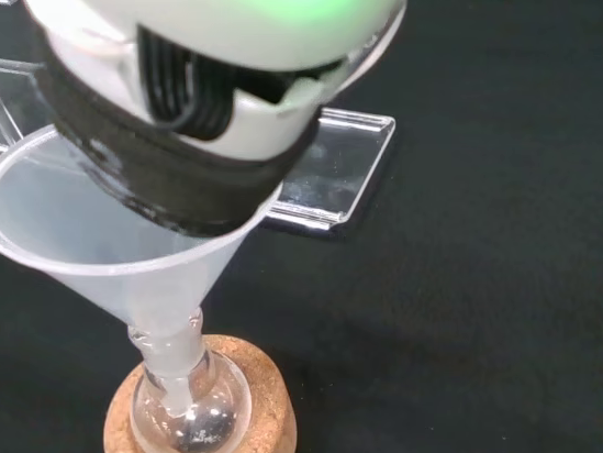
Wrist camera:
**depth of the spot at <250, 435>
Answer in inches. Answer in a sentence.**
The camera sees the spot at <250, 435> at a depth of 10.8in.

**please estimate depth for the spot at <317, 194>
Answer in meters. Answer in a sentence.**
The estimated depth of the spot at <317, 194> from the camera is 0.401m.

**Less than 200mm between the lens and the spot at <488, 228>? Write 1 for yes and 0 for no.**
0

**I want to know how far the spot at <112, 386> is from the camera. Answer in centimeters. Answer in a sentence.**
Along the camera's viewing axis, the spot at <112, 386> is 33.3cm out.

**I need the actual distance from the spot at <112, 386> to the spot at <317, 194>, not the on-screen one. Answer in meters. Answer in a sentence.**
The vector from the spot at <112, 386> to the spot at <317, 194> has a length of 0.158m.

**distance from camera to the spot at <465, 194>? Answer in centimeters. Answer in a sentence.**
The spot at <465, 194> sits 38.9cm from the camera.

